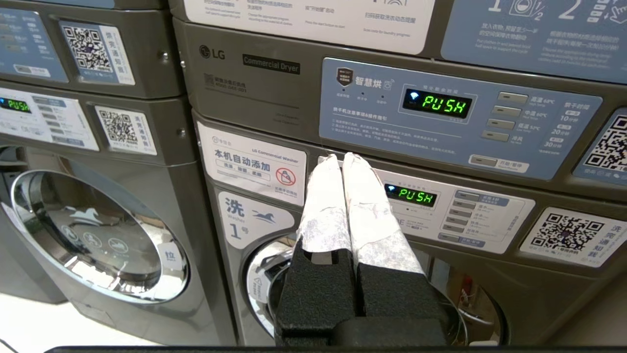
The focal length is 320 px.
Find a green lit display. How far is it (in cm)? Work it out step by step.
Location: (444, 104)
Opposite edges: (403, 98), (470, 109)
Apparent size = √((470 − 403)² + (109 − 98)²) = 68 px
True size ≈ 7.1 cm
Depth = focal length × true size / apparent size = 320 × 7.1 / 68 = 33.4 cm
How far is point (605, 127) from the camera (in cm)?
31.7
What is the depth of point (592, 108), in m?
0.308
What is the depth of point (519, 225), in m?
0.414
